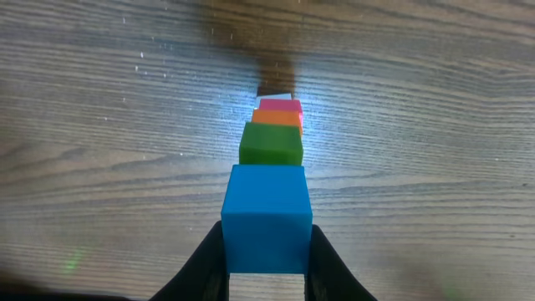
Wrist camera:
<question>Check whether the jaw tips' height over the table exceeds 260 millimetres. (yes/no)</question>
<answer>no</answer>
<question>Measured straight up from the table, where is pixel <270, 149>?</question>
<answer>It's 100 millimetres up.</answer>
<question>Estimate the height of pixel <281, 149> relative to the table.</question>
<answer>Its height is 100 millimetres.</answer>
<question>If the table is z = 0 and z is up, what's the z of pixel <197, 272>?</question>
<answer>Its height is 156 millimetres.</answer>
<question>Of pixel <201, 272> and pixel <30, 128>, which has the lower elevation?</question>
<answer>Pixel <30, 128> is lower.</answer>
